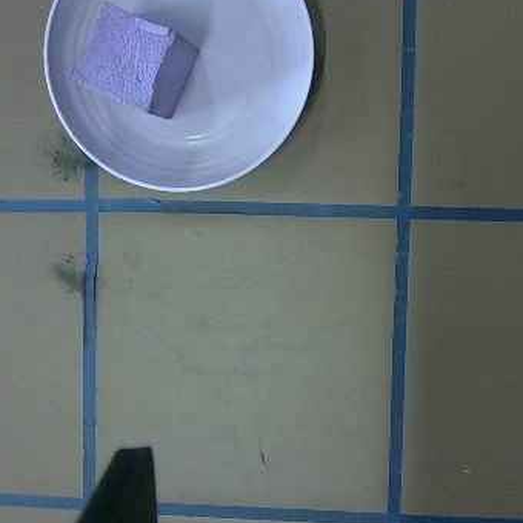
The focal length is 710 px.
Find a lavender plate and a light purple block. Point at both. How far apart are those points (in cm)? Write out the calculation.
Lavender plate: at (260, 63), depth: about 53.3 cm
Light purple block: at (136, 60), depth: about 47.7 cm
Difference across the image: about 8.0 cm
Depth difference = 53.3 - 47.7 = 5.6 cm
Distance = sqrt(difference across the image^2 + depth difference^2) = sqrt(8.0^2 + 5.6^2) = 9.8 cm
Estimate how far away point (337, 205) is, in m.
0.54
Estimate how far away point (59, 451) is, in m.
0.56
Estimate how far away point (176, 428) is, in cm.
55.4
